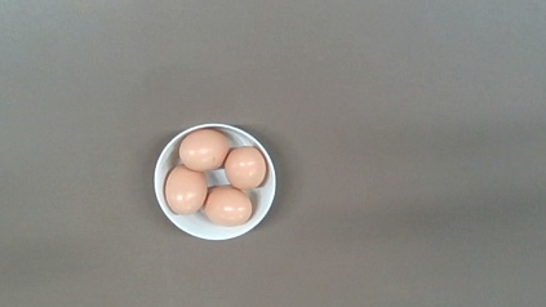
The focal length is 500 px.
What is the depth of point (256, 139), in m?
0.49
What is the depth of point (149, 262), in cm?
56.5
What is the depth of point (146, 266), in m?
0.57
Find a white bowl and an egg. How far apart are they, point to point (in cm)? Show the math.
White bowl: pixel (194, 225), depth ~ 50.8 cm
Egg: pixel (185, 190), depth ~ 48.7 cm
Offset across the image ~ 3.7 cm
Depth offset = 50.8 - 48.7 = 2.1 cm
Distance = sqrt(offset across the image**2 + depth offset**2) = sqrt(3.7**2 + 2.1**2) = 4.3 cm
